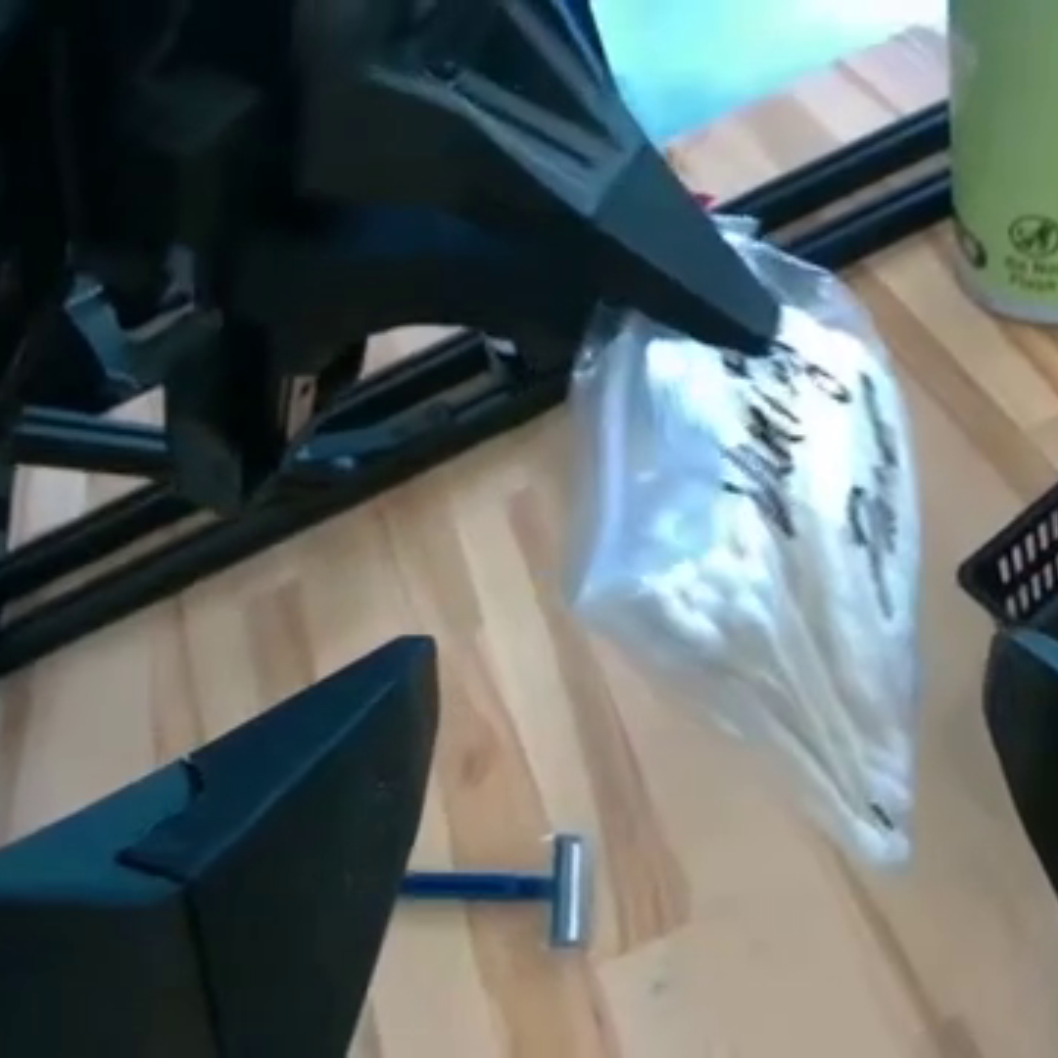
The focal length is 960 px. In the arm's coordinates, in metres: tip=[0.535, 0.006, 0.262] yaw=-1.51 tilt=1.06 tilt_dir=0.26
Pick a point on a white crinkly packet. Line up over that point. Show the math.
White crinkly packet: at (771, 559)
Where the gripper would land: (799, 799)
Offset right in the image ≈ 0.004 m
Offset up in the image ≈ 0.023 m
Image right, in the arm's axes = (cos(yaw), sin(yaw)) = (cos(-1.51), sin(-1.51)) = (0.061, -0.998)
Image up, in the arm's axes = (-sin(yaw), cos(yaw)) = (0.998, 0.061)
Move = offset right × image right + offset up × image up = 0.004 × (0.061, -0.998) + 0.023 × (0.998, 0.061) = (0.023, -0.003) m
Target = tip + move = (0.535, 0.006) + (0.023, -0.003) = (0.558, 0.003) m
Length of the move = √(0.023² + (-0.003)²) = 0.023 m
Lined up to begin with (within 0.02 m)? 0.023 ≥ 0.02, so no
